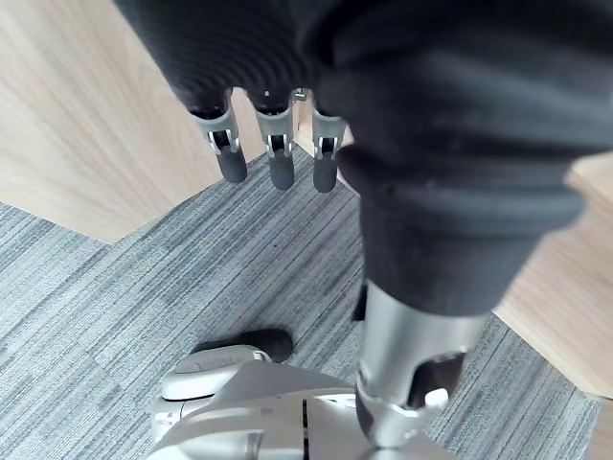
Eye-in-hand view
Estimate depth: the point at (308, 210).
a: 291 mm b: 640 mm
b

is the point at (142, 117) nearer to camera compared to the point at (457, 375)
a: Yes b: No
b

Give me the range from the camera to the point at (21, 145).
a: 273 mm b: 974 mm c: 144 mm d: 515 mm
a

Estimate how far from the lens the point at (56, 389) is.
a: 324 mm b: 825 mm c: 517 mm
c

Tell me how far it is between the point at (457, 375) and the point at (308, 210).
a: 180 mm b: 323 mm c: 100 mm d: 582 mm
d

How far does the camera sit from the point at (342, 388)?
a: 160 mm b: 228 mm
a

